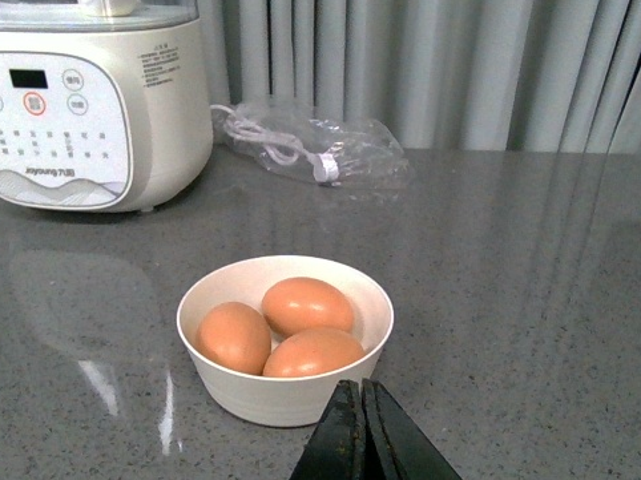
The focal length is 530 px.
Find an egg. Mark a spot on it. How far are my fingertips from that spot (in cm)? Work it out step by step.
Where the fingertips would meet: pixel (344, 395), depth ≈ 10.0 cm
Egg: pixel (232, 335), depth ≈ 28.1 cm
Forward = object depth - fingertip depth = 28.1 - 10.0 = 18.1 cm
Right of the fingertips ≈ -4.5 cm
Down from the fingertips ≈ 0.9 cm
Straight-line distance = sqrt(forward^2 + right^2 + down^2) = sqrt(18.1^2 + (-4.5)^2 + 0.9^2) = 18.7 cm
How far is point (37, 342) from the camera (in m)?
0.341
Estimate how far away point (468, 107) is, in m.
0.696
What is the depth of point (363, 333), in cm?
31.4
